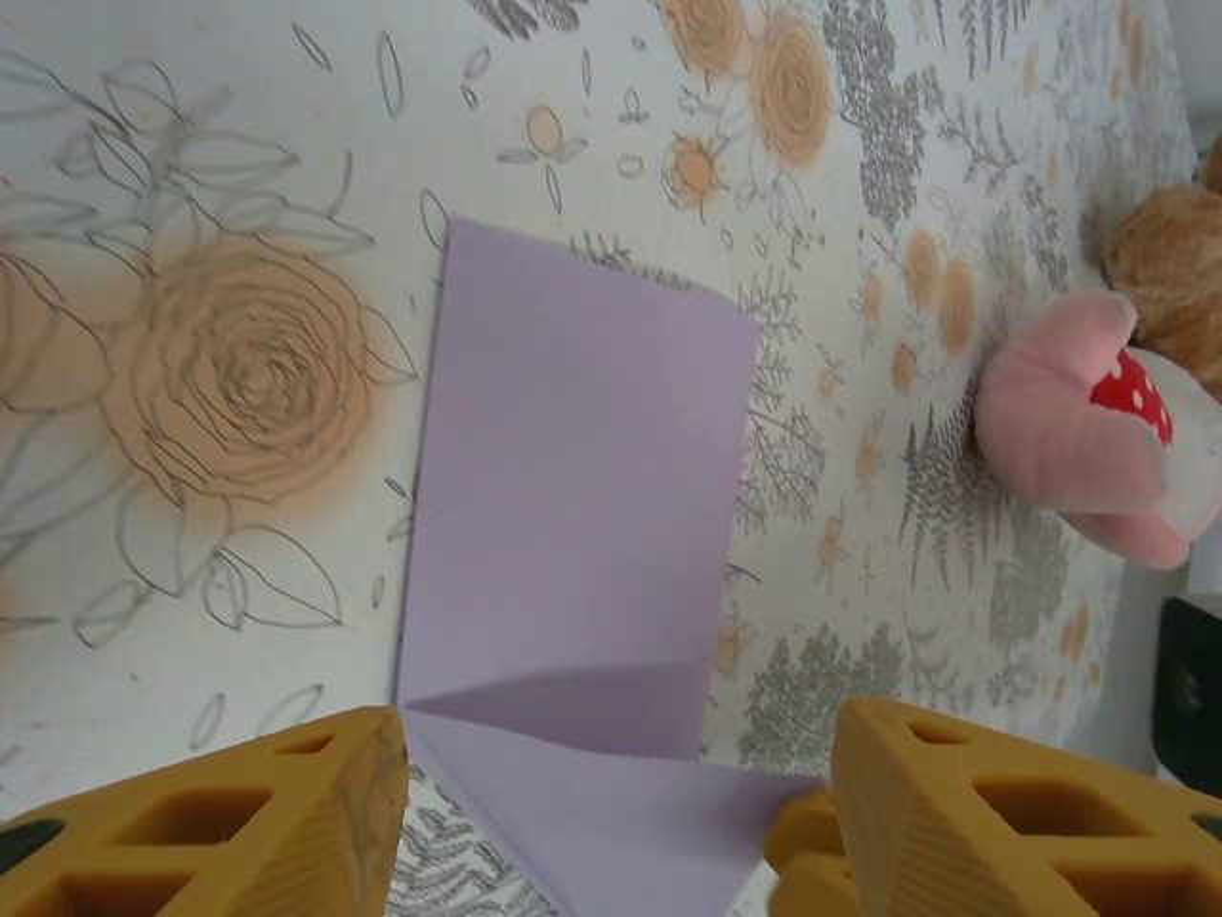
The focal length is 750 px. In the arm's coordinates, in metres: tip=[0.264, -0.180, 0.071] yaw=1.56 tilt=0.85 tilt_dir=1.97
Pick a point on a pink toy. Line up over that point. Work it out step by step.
Pink toy: pixel (1096, 428)
Spot straight below the gripper: (366, 621)
Offset right in the picture ≈ 0.280 m
Offset up in the picture ≈ 0.015 m
Picture right, in the arm's axes = (cos(yaw), sin(yaw)) = (cos(1.56), sin(1.56)) = (0.011, 1.000)
Picture up, in the arm's axes = (-sin(yaw), cos(yaw)) = (-1.000, 0.011)
Move = offset right × picture right + offset up × picture up = 0.280 × (0.011, 1.000) + 0.015 × (-1.000, 0.011) = (-0.012, 0.280) m
Goal = tip + move = (0.264, -0.180) + (-0.012, 0.280) = (0.252, 0.100) m
Distance to move = √((-0.012)² + 0.280²) = 0.280 m
Lined up before the move (within 0.02 m)? 0.280 ≥ 0.02, so no
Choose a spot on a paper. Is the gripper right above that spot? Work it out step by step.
Paper: pixel (583, 444)
Spot straight below the gripper: (366, 621)
Offset right in the picture ≈ 0.056 m
Offset up in the picture ≈ 0.028 m
Picture right, in the arm's axes = (cos(yaw), sin(yaw)) = (cos(1.56), sin(1.56)) = (0.011, 1.000)
Picture up, in the arm's axes = (-sin(yaw), cos(yaw)) = (-1.000, 0.011)
Move = offset right × picture right + offset up × picture up = 0.056 × (0.011, 1.000) + 0.028 × (-1.000, 0.011) = (-0.027, 0.056) m
Goal = tip + move = (0.264, -0.180) + (-0.027, 0.056) = (0.237, -0.124) m
Distance to move = √((-0.027)² + 0.056²) = 0.062 m
Lined up (within 0.02 m)? 0.062 ≥ 0.02, so no
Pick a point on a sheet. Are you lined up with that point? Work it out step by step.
Sheet: pixel (884, 172)
Spot straight below the gripper: (366, 621)
Offset right in the picture ≈ 0.202 m
Offset up in the picture ≈ 0.108 m
Picture right, in the arm's axes = (cos(yaw), sin(yaw)) = (cos(1.56), sin(1.56)) = (0.011, 1.000)
Picture up, in the arm's axes = (-sin(yaw), cos(yaw)) = (-1.000, 0.011)
Move = offset right × picture right + offset up × picture up = 0.202 × (0.011, 1.000) + 0.108 × (-1.000, 0.011) = (-0.106, 0.203) m
Goal = tip + move = (0.264, -0.180) + (-0.106, 0.203) = (0.158, 0.023) m
Distance to move = √((-0.106)² + 0.203²) = 0.229 m
Lined up (within 0.02 m)? 0.229 ≥ 0.02, so no
